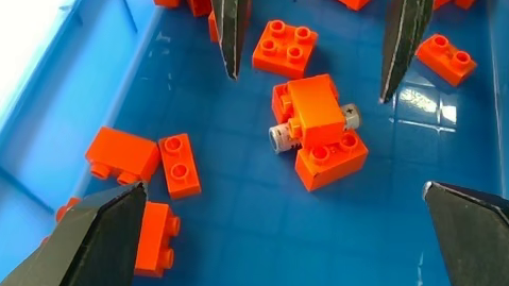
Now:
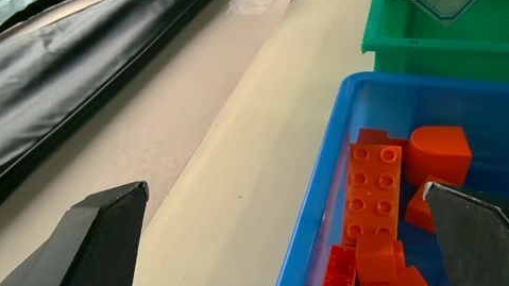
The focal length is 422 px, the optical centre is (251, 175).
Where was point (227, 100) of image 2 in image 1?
out of view
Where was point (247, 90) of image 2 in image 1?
out of view
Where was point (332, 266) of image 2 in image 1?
out of view
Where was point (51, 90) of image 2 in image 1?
out of view
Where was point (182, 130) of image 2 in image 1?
out of view
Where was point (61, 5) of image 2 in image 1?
out of view
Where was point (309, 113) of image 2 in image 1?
out of view
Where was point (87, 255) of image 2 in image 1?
on the gripper
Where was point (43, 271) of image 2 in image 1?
on the gripper
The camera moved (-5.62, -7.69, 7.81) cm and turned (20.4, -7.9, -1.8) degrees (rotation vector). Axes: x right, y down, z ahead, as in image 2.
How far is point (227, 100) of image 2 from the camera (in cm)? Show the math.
Match in image 1: out of view, so can't triangulate
Depth by eye ≈ 37.7 cm
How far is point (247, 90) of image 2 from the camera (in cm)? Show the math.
Match in image 1: out of view, so can't triangulate
Depth by eye ≈ 38.8 cm
